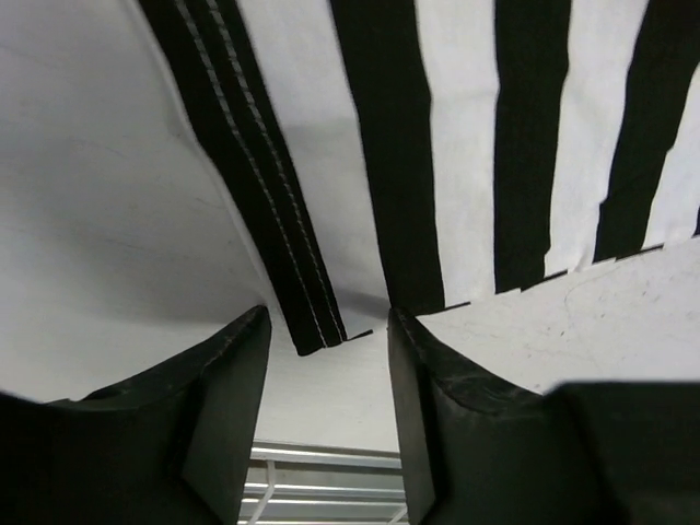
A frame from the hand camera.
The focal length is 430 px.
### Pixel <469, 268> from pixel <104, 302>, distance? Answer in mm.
123 mm

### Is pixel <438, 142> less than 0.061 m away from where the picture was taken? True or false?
false

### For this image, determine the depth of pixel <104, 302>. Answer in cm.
13.6 cm

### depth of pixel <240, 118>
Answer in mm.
107 mm

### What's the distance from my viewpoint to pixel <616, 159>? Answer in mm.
133 mm

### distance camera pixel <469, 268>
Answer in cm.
15.2 cm

